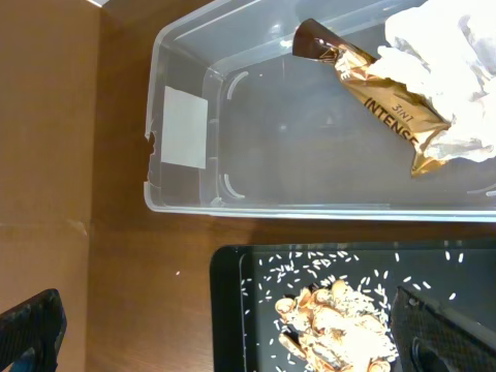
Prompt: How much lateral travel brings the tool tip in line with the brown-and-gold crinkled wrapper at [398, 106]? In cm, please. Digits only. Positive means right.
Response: 13.0

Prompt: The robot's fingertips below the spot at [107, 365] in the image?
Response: no

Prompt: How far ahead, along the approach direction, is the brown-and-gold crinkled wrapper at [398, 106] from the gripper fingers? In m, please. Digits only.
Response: 0.188

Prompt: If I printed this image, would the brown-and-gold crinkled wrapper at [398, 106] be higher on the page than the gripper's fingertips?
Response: yes

